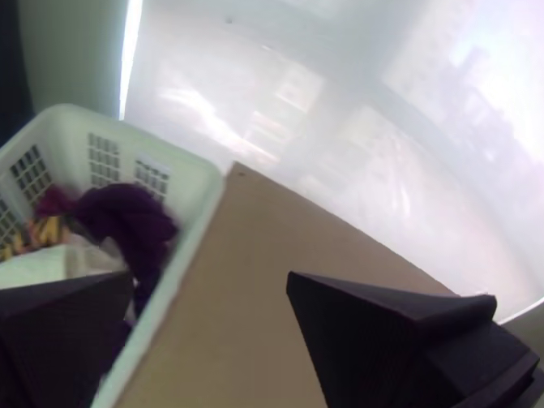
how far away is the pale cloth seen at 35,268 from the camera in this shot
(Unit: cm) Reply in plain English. Along the camera's viewing axis, the pale cloth seen at 35,268 is 26.8 centimeters out.
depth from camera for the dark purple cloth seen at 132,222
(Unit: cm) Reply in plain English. In camera coordinates, the dark purple cloth seen at 132,222 has a depth of 48.4 centimeters.
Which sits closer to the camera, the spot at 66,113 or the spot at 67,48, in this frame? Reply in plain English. Comparing the spot at 66,113 and the spot at 67,48, the smaller distance from the camera belongs to the spot at 66,113.
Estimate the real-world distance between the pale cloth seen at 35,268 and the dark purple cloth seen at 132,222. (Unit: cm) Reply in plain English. The estimated distance from the dark purple cloth seen at 132,222 to the pale cloth seen at 35,268 is 22.8 centimeters.
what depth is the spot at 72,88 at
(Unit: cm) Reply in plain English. From the lens, the spot at 72,88 is about 74.3 centimeters away.
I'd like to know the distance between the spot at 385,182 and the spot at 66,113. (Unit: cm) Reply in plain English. The distance from the spot at 385,182 to the spot at 66,113 is 80.0 centimeters.
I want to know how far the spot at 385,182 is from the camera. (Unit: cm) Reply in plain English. The distance from the camera to the spot at 385,182 is 73.9 centimeters.
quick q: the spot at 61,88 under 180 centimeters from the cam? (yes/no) Yes
